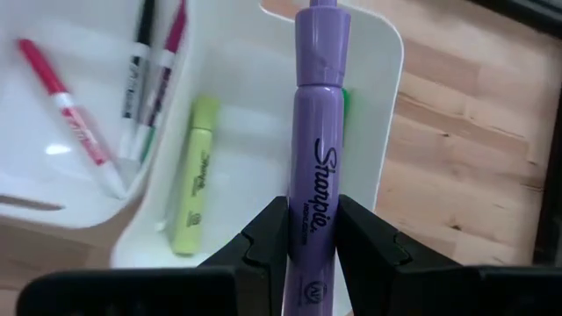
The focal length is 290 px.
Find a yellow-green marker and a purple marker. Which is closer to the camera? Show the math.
Yellow-green marker: pixel (195, 175), depth ≈ 21.5 cm
Purple marker: pixel (318, 132), depth ≈ 8.8 cm
Depths: 8.8 < 21.5
Closer to the camera: purple marker
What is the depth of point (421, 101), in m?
0.277
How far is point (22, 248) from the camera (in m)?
0.207
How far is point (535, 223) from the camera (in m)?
0.291
